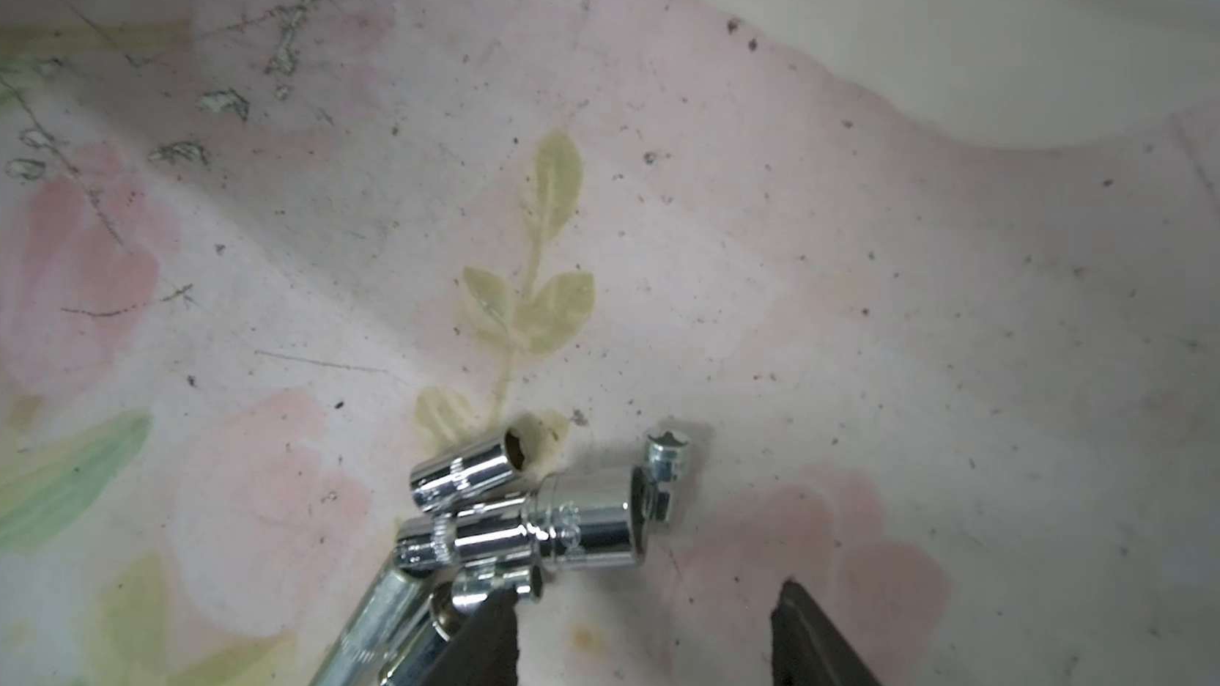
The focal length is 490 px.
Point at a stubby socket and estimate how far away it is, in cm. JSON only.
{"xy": [472, 471], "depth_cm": 11.4}
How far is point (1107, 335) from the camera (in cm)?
10.4
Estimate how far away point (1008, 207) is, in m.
0.108
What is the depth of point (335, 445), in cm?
13.2
